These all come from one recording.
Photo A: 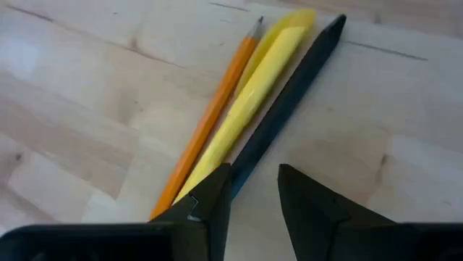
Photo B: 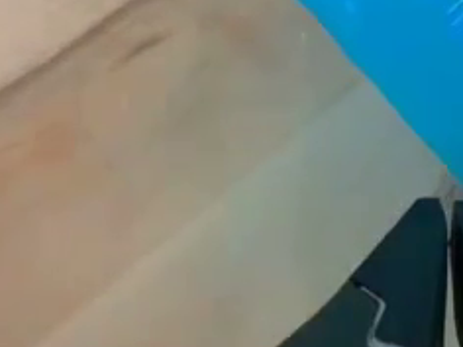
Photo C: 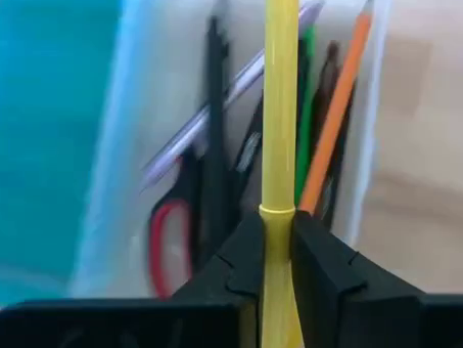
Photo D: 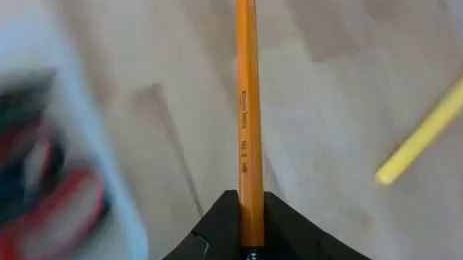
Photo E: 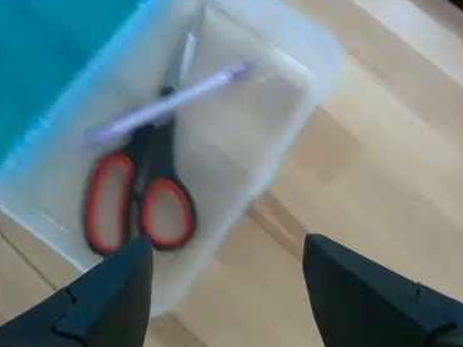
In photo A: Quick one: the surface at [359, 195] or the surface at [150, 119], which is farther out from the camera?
The surface at [150, 119]

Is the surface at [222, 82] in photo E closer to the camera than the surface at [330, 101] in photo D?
No

